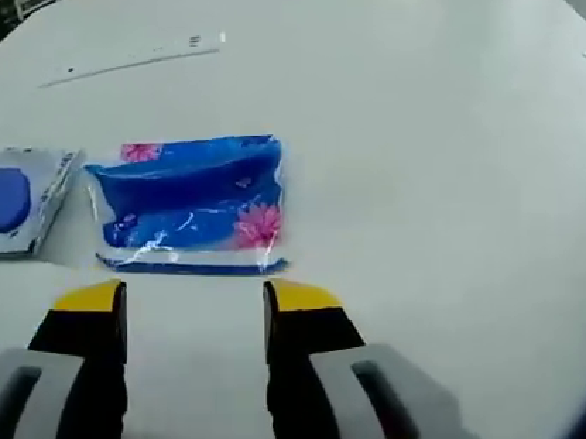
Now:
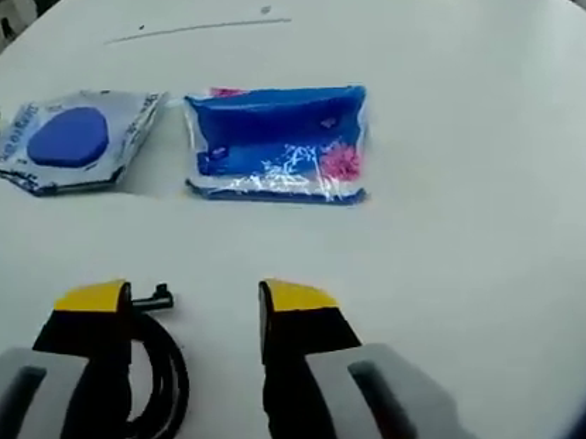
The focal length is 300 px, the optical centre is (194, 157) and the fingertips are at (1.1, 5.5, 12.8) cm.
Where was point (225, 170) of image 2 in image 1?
[135, 239]
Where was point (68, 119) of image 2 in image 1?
out of view
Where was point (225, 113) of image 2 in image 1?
[129, 182]
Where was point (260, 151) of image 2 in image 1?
[172, 218]
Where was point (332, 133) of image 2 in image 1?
[249, 192]
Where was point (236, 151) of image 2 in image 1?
[146, 219]
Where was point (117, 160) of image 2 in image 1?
[33, 230]
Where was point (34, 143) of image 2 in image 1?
out of view
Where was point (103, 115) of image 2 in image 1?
[26, 175]
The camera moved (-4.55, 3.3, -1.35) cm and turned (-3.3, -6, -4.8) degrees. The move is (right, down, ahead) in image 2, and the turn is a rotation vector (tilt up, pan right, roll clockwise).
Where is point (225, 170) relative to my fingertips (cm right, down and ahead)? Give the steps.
Match in image 1: (135, 239)
Lens distortion: small
Corrected for the turn = (135, 239) rotated by (3.3, 6, 4.8) degrees = (162, 216)
Shift in x = 162 - 225 = -63 px
Pixels from centre = 162 - 194 = -32 px
Depth = (focal length × move right - pixels from centre × move ahead) / shift = (300 × (-4.55) - (-32) × (-1.35)) / (-63) = (-1365 - 43.2) / (-63) = -1408.2 / (-63) = 22.4 cm
Right of the camera = (x - centre x) × depth / focal length = (225 - 194) × 22.4 / 300 = 2.3 cm
Down from the camera = (y - centre y) × depth / focal length = (170 - 157) × 22.4 / 300 = 1.0 cm
Offset = (right, down, depth) - fingertips = (2.3, 1.0, 22.4) - (1.1, 5.5, 12.8) = (1.2, -4.5, 9.6) cm
Between the fingers? no
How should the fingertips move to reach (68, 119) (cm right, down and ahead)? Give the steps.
Match in image 1: out of view, so can't triangulate
Estimated depth ≈ 30.6 cm
Right of the camera ≈ -13.7 cm
Down from the camera ≈ -4.2 cm
Offset = (right, down, depth) - fingertips = (-13.7, -4.2, 30.6) - (1.1, 5.5, 12.8) = (-14.8, -9.7, 17.8) cm
Between the fingers? no
